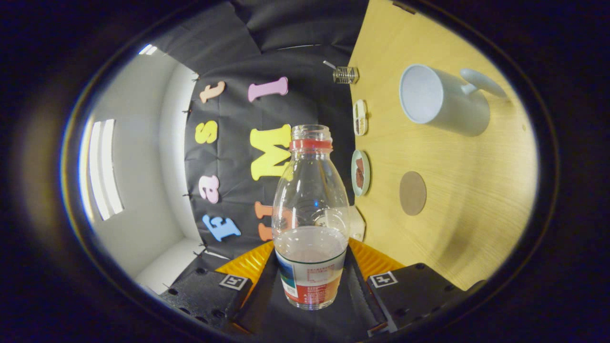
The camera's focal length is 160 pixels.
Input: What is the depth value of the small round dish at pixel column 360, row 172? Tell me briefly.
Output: It's roughly 22.4in from the lens.
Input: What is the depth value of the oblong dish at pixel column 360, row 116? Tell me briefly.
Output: It's roughly 21.1in from the lens.
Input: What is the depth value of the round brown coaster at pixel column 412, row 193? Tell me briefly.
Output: It's roughly 9.8in from the lens.
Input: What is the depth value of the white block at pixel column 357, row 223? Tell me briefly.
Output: It's roughly 21.7in from the lens.
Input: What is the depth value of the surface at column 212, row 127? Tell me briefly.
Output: It's roughly 37.1in from the lens.
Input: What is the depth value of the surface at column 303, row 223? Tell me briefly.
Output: It's roughly 3.9in from the lens.
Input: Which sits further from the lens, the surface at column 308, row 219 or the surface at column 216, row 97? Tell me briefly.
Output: The surface at column 216, row 97 is the farther one.
